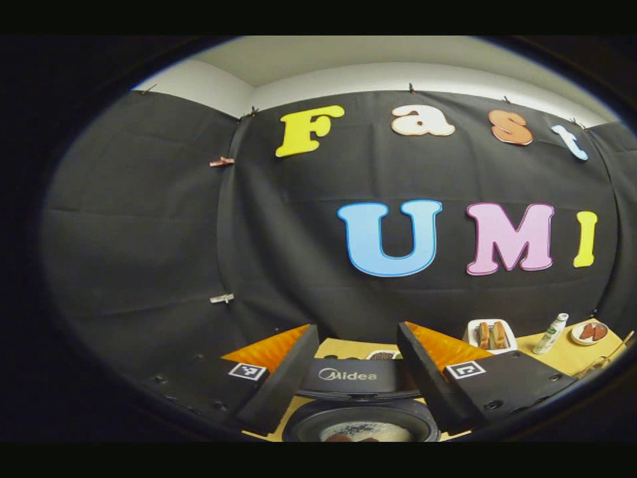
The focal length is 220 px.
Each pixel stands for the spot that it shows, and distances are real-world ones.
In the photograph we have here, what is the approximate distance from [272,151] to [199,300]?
774mm

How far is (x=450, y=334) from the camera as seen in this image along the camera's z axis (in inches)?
23.69

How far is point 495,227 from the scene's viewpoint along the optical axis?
1.667 ft

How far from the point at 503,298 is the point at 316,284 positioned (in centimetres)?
70.1

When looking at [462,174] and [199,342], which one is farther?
[199,342]

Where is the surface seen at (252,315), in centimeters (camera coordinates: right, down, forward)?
(-31.1, 38.5, 87.0)

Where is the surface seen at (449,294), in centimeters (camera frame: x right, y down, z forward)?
(43.8, 21.7, 59.6)

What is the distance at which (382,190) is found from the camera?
667 millimetres

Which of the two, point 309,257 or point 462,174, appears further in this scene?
point 309,257

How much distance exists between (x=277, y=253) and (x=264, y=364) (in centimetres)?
71.8

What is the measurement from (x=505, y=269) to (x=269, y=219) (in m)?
0.89

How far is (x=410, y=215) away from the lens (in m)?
0.64

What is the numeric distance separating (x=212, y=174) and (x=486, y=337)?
118.8 centimetres

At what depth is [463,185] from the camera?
0.56 metres

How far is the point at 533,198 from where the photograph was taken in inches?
16.70

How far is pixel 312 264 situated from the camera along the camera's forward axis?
76.5cm

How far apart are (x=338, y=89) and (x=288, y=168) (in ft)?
1.69

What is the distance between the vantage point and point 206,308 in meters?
0.79

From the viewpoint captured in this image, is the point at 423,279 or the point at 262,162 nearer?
the point at 423,279

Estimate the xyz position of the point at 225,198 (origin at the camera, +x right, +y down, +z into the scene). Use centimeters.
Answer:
(-42.0, -20.4, 86.9)

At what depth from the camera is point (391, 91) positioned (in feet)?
2.08
